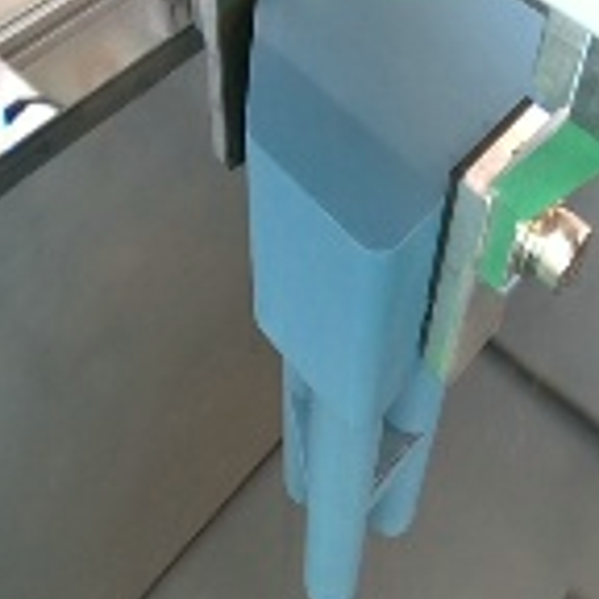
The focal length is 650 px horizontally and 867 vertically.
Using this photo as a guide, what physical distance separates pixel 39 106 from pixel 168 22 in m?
0.441

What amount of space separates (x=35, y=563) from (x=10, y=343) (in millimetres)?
102

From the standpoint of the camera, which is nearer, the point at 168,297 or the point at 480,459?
the point at 168,297

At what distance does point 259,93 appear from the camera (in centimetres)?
13.9

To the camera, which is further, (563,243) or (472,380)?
(472,380)

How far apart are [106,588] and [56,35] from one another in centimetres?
63.6

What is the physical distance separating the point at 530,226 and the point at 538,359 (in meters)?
0.413

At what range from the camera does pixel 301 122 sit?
136 mm

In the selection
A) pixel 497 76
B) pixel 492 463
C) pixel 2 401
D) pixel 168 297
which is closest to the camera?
pixel 497 76

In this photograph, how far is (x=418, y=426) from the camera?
0.677ft

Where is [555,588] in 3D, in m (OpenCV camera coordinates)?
(0.173, 0.147, 0.428)

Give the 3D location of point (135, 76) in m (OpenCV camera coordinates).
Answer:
(-0.114, -0.115, 0.461)

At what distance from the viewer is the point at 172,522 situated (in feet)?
1.435

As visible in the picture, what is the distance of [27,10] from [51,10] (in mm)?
32

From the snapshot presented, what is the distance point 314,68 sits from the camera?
5.62 inches

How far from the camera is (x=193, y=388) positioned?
0.449 meters

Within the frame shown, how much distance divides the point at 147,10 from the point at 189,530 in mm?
760

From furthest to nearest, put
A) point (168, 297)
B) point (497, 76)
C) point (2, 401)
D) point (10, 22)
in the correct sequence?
point (10, 22) → point (168, 297) → point (2, 401) → point (497, 76)

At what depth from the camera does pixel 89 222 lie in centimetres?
41.9

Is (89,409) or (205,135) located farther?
(205,135)

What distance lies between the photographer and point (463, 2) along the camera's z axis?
0.155 metres

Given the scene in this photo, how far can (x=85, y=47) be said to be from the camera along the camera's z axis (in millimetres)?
958

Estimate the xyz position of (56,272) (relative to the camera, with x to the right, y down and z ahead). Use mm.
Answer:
(-151, -12, 407)
